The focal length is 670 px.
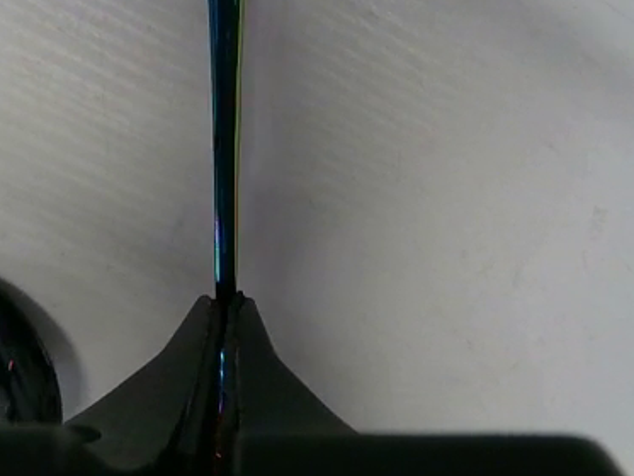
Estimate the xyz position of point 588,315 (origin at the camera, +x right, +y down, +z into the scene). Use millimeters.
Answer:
(63, 18, 161)

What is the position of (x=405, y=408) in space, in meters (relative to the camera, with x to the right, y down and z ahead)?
(0.022, 0.044, 0.174)

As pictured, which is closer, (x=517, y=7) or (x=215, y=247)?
(x=517, y=7)

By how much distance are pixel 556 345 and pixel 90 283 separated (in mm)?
113

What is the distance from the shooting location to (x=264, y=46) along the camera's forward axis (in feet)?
0.429

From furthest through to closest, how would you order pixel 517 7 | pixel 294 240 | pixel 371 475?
pixel 294 240 → pixel 517 7 → pixel 371 475

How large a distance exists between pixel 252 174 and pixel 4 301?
0.069 metres

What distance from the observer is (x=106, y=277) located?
0.155 meters

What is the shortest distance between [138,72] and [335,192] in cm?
4.9

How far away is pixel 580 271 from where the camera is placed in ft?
0.509

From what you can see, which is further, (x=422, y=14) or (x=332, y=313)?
(x=332, y=313)

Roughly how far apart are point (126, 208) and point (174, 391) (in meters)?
0.068

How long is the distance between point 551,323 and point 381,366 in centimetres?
4.1

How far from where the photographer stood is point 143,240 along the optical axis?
0.495 feet

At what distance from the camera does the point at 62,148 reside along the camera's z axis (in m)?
0.140

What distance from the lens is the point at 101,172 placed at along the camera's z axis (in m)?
0.143

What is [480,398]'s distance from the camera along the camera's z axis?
17.3 cm

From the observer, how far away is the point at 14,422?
5.96 inches

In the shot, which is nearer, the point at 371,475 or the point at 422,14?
the point at 371,475

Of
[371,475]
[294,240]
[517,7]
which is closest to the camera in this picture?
[371,475]

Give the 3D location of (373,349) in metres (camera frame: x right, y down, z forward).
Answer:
(0.013, 0.027, 0.165)

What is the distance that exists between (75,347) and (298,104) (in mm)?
85

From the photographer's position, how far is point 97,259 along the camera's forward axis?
0.153 m
